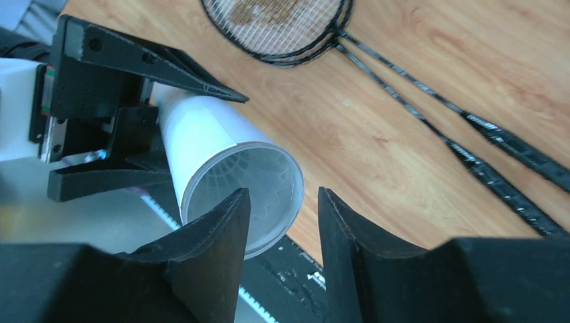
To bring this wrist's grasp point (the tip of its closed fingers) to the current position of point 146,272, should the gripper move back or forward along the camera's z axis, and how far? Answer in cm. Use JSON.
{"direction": "back", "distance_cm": 10.4}

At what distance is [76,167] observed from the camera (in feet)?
0.64

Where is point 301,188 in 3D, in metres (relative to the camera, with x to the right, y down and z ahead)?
(0.011, 0.015, 0.157)

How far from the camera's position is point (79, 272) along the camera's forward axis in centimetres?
3.3

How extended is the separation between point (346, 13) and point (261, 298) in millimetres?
456

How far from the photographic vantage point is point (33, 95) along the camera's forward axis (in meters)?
0.17

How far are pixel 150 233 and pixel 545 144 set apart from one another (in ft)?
2.00

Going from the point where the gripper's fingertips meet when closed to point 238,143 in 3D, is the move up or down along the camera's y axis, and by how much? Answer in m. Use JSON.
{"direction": "up", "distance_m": 0.026}

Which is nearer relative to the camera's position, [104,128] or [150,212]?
[104,128]

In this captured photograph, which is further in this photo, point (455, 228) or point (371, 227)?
point (455, 228)

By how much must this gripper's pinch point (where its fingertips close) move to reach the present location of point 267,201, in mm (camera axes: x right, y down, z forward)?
(-2, 7, 22)

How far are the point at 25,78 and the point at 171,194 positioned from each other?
0.35m

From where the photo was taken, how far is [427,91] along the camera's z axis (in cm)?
39.8

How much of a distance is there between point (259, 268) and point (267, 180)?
334mm

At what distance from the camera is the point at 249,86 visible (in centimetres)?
45.8

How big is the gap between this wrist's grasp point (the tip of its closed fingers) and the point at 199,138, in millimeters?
47

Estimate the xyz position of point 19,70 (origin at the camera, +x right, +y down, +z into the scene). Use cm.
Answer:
(-14.9, -5.0, 16.2)

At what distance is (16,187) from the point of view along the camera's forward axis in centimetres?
57.7

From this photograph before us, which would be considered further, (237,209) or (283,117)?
(283,117)

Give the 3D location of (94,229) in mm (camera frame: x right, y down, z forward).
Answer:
(-352, 131, 537)

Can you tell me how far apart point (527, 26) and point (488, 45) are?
48 mm

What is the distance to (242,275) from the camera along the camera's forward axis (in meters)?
0.47

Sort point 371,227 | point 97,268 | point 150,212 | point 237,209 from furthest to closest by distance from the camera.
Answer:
point 150,212, point 237,209, point 371,227, point 97,268

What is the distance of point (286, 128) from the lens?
44.8cm

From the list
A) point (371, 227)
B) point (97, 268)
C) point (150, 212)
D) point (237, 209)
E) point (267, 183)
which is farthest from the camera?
point (150, 212)

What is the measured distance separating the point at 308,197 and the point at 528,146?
11.55 inches

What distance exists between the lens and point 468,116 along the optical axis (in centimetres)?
38.6
